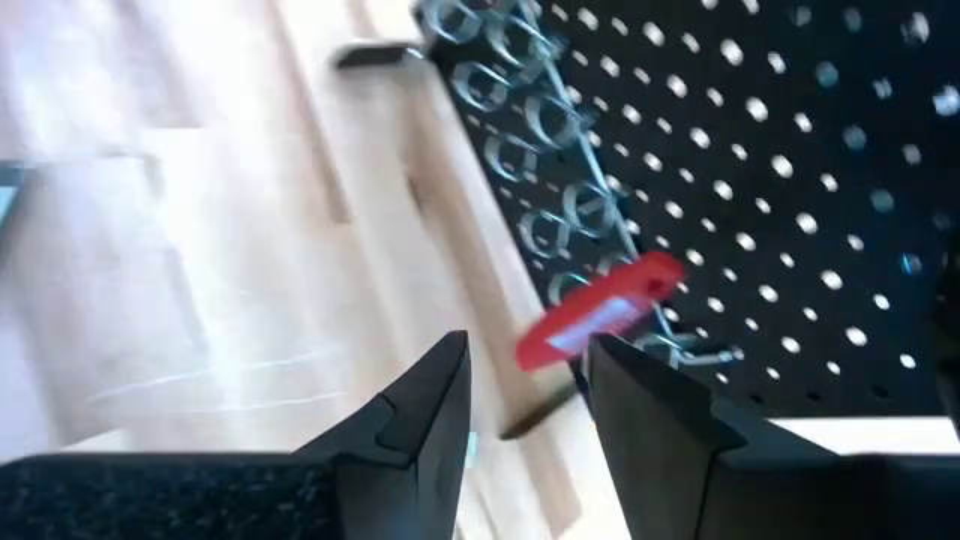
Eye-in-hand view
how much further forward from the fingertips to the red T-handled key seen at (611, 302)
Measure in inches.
Along the gripper's pointing direction, the red T-handled key seen at (611, 302) lies ahead of the fingertips by 2.8in.
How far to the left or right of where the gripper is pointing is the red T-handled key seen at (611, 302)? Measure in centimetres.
The TCP must translate sideways to align with the red T-handled key seen at (611, 302), by 3.6cm to the right.
